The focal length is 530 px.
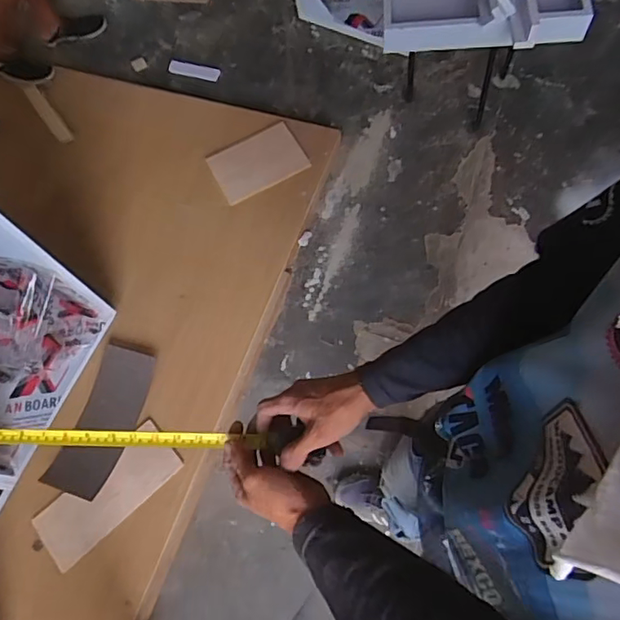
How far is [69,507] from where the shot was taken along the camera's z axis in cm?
133.7

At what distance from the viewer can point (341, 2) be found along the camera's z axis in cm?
190.0

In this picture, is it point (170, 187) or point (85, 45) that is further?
point (85, 45)

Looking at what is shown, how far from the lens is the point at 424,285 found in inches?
61.79

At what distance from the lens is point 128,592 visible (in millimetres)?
1297

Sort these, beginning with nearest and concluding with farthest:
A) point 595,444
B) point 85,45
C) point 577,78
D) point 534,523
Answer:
1. point 595,444
2. point 534,523
3. point 577,78
4. point 85,45

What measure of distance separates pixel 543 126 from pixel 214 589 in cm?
162.0

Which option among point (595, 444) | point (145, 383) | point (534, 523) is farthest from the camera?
point (145, 383)

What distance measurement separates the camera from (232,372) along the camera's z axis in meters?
1.57

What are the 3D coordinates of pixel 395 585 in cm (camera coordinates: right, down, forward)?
(7.1, 22.9, 44.2)

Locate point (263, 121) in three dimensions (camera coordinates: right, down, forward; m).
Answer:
(-0.155, -0.623, 1.756)

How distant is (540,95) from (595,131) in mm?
210

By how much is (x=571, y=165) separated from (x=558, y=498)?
149.2 cm

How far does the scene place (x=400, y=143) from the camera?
5.660 feet

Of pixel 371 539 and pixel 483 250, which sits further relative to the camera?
pixel 483 250

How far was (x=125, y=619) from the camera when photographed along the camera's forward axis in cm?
127.9

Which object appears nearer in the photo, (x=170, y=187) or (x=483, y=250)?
(x=483, y=250)

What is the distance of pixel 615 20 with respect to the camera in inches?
66.13

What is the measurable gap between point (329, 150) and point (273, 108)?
0.917ft

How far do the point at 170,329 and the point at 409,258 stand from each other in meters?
0.75

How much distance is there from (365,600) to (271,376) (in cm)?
110.5

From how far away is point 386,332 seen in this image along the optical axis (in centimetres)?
151.3

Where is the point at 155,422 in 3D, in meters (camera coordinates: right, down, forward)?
(-0.419, 0.304, 1.443)
